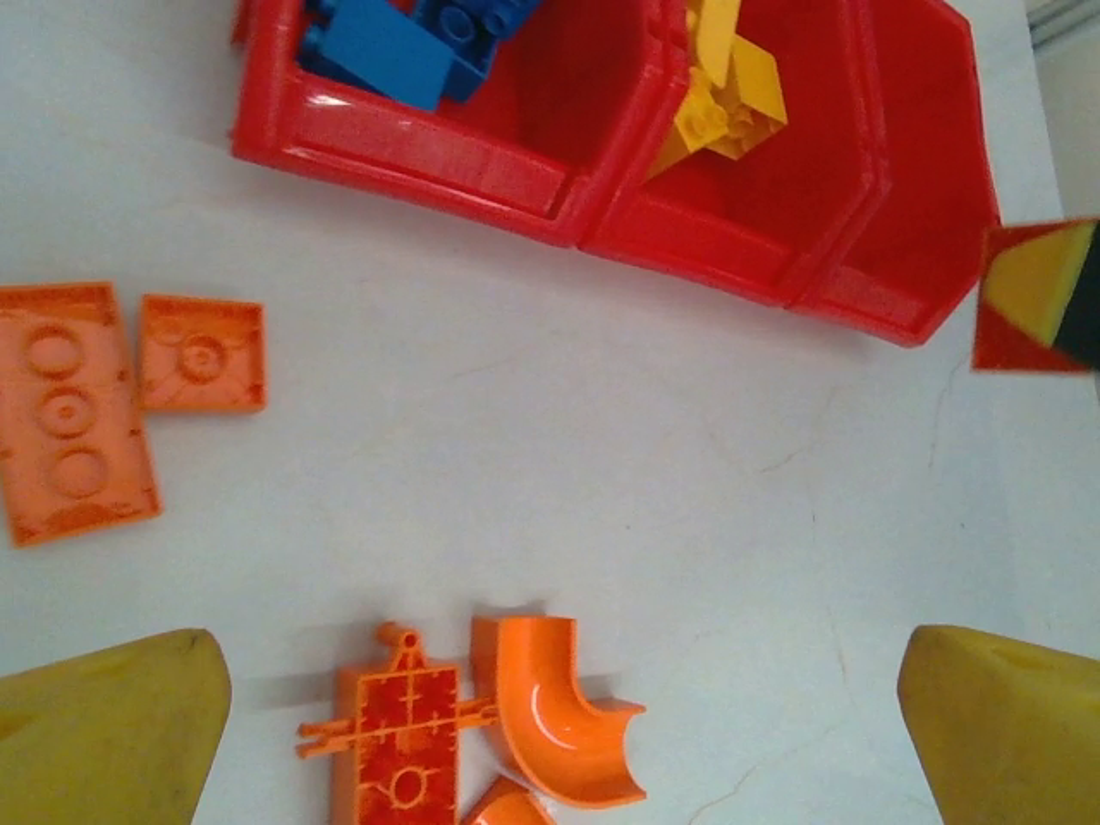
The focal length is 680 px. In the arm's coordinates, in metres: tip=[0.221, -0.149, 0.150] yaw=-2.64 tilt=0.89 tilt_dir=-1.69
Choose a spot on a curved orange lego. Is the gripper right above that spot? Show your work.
Curved orange lego: at (556, 738)
Where the gripper would land: (297, 618)
Offset right in the image ≈ 0.086 m
Offset up in the image ≈ -0.043 m
Image right, in the arm's axes = (cos(yaw), sin(yaw)) = (cos(-2.64), sin(-2.64)) = (-0.877, -0.481)
Image up, in the arm's axes = (-sin(yaw), cos(yaw)) = (0.481, -0.877)
Move = offset right × image right + offset up × image up = 0.086 × (-0.877, -0.481) + (-0.043) × (0.481, -0.877) = (-0.096, -0.004) m
New position = tip + move = (0.221, -0.149) + (-0.096, -0.004) = (0.125, -0.153) m
Length of the move = √((-0.096)² + (-0.004)²) = 0.096 m
Lined up (within 0.02 m)? 0.096 ≥ 0.02, so no
